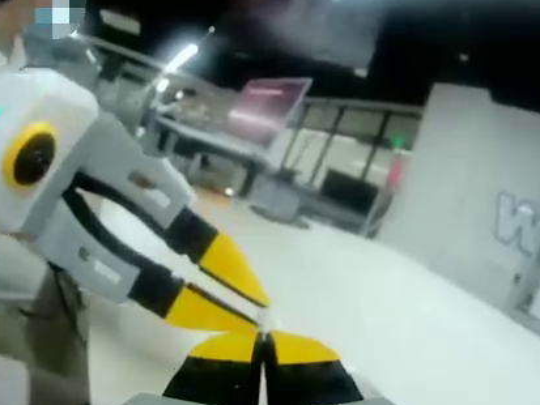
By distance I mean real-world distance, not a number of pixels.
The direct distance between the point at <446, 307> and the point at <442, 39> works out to 103.7 in.
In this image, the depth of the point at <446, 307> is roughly 20.0 in.
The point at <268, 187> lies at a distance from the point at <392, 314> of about 91.4 in.
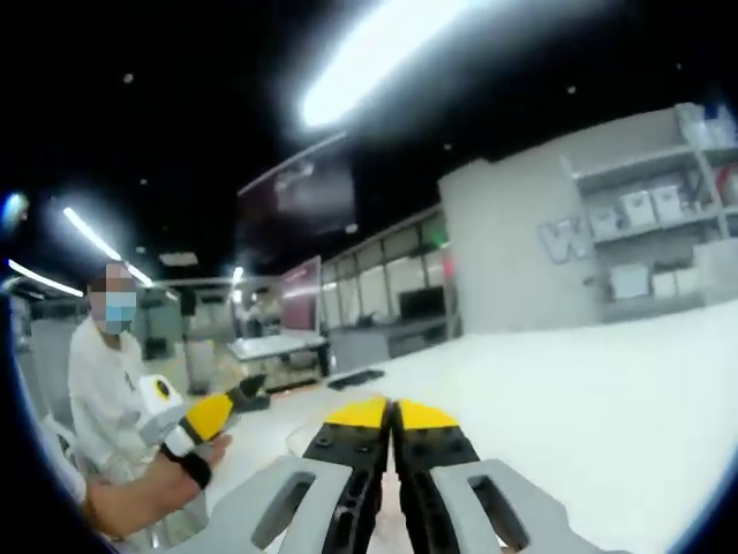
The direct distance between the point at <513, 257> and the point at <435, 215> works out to 71.1 in.
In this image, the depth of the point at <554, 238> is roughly 84.0 in.
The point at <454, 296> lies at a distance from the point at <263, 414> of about 105.8 in.
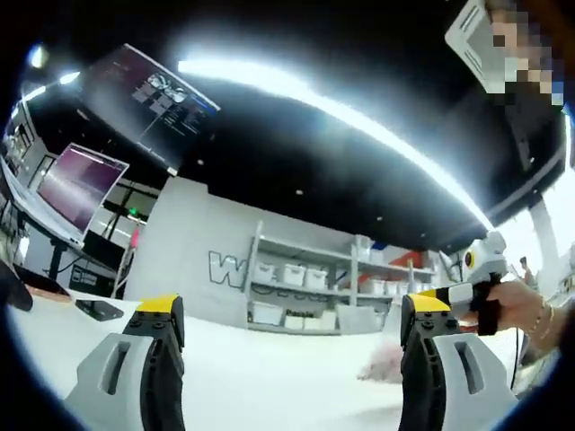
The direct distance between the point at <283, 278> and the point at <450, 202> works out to 130.5 in.
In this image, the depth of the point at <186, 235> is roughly 98.1 in.
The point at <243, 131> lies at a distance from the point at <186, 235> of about 65.5 in.
